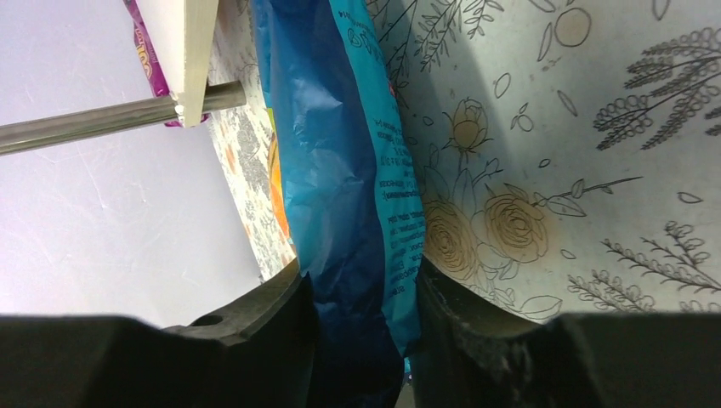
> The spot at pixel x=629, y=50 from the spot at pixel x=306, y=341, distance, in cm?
About 10.9 cm
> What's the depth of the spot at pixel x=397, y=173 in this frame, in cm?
About 10.3 cm
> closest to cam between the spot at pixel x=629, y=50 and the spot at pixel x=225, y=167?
The spot at pixel x=629, y=50
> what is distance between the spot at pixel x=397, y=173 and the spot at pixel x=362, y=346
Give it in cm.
About 4.8 cm
